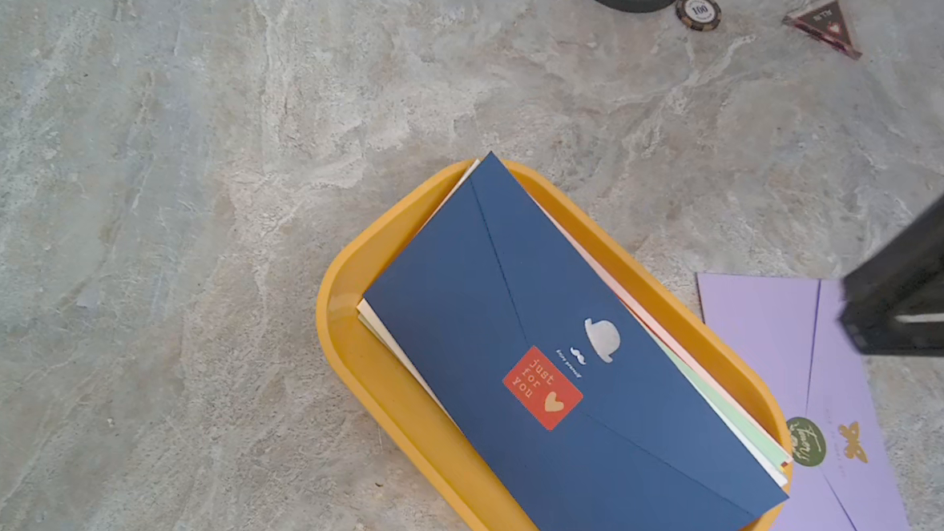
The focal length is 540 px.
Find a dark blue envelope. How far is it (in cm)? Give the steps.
Position in the image: (611, 449)
Edges: (482, 456), (639, 324)
Size in the image = √((639 - 482)² + (456 - 324)²) = 205 px
Physical size ≈ 11.1 cm
Distance = focal length · physical size / size in the image = 540 · 11.1 / 205 = 29.2 cm
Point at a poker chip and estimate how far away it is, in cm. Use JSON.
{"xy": [696, 9], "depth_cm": 45.4}
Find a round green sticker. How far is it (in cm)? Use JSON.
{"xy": [808, 446], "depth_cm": 33.7}
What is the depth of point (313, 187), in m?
0.367
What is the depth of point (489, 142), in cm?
39.1
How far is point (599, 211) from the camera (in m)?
0.380
